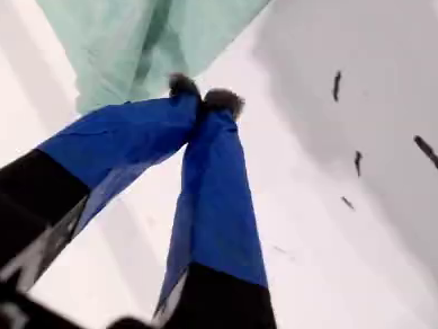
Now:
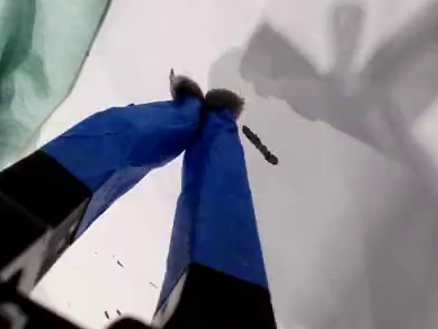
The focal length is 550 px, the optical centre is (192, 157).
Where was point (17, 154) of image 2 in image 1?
hidden
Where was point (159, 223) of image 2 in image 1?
[297, 206]
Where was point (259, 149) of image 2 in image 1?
[430, 158]
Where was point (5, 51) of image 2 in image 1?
[145, 26]
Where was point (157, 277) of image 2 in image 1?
[286, 252]
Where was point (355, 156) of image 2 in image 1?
out of view
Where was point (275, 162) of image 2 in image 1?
out of view
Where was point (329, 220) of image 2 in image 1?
out of view
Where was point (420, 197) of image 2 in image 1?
out of view
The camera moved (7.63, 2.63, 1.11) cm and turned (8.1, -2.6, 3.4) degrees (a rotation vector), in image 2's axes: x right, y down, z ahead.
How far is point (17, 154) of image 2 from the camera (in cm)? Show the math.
In image 1: hidden, so can't triangulate
Depth ≈ 29.9 cm
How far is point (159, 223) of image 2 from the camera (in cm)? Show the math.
In image 1: (297, 206)
Lens distortion: small
With the camera's turn undone = (297, 206) rotated by (-8.1, 2.6, -3.4) degrees = (331, 279)
Parallax in x = 331 - 159 = 172 px
Pixels from centre = 331 - 192 = 139 px
Depth = (focal length · move right - pixels from centre · move ahead) / parallax = (550 · 7.63 - 139 · 1.11) / 172 = (4196.5 - 154.29) / 172 = 4042.21 / 172 = 23.5 cm
